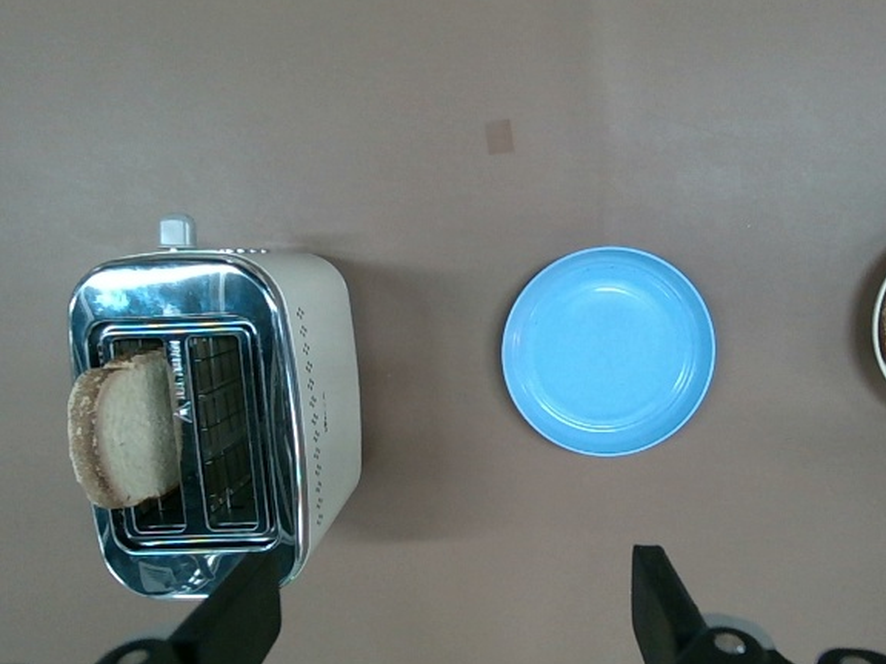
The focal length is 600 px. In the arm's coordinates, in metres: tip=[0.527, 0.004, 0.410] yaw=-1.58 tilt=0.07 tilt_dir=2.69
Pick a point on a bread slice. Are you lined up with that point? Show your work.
Bread slice: pixel (125, 438)
Going straight down, the gripper lands at: (499, 332)
Error right in the image ~ -0.239 m
Error up in the image ~ -0.033 m
Image right, in the arm's axes = (cos(yaw), sin(yaw)) = (cos(-1.58), sin(-1.58)) = (-0.009, -1.000)
Image up, in the arm's axes = (-sin(yaw), cos(yaw)) = (1.000, -0.009)
Move = error right * image right + error up * image up = -0.239 * (-0.009, -1.000) + (-0.033) * (1.000, -0.009) = (-0.031, 0.239) m
Target = tip + move = (0.527, 0.004) + (-0.031, 0.239) = (0.496, 0.243) m
Length of the move = sqrt((-0.031)**2 + 0.239**2) = 0.241 m
Lined up (within 0.02 m)? 0.241 >= 0.02, so no
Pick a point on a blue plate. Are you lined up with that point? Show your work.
Blue plate: pixel (609, 334)
Going straight down, the gripper lands at: (499, 332)
Error right in the image ~ 0.105 m
Error up in the image ~ -0.003 m
Image right, in the arm's axes = (cos(yaw), sin(yaw)) = (cos(-1.58), sin(-1.58)) = (-0.009, -1.000)
Image up, in the arm's axes = (-sin(yaw), cos(yaw)) = (1.000, -0.009)
Move = error right * image right + error up * image up = 0.105 * (-0.009, -1.000) + (-0.003) * (1.000, -0.009) = (-0.004, -0.105) m
Target = tip + move = (0.527, 0.004) + (-0.004, -0.105) = (0.523, -0.101) m
Length of the move = sqrt((-0.004)**2 + (-0.105)**2) = 0.105 m
Lined up (within 0.02 m)? 0.105 >= 0.02, so no
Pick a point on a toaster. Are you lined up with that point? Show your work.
Toaster: pixel (251, 323)
Going straight down, the gripper lands at: (499, 332)
Error right in the image ~ -0.160 m
Error up in the image ~ 0.038 m
Image right, in the arm's axes = (cos(yaw), sin(yaw)) = (cos(-1.58), sin(-1.58)) = (-0.009, -1.000)
Image up, in the arm's axes = (-sin(yaw), cos(yaw)) = (1.000, -0.009)
Move = error right * image right + error up * image up = -0.160 * (-0.009, -1.000) + 0.038 * (1.000, -0.009) = (0.039, 0.160) m
Target = tip + move = (0.527, 0.004) + (0.039, 0.160) = (0.566, 0.164) m
Length of the move = sqrt(0.039**2 + 0.160**2) = 0.165 m
Lined up (within 0.02 m)? 0.165 >= 0.02, so no
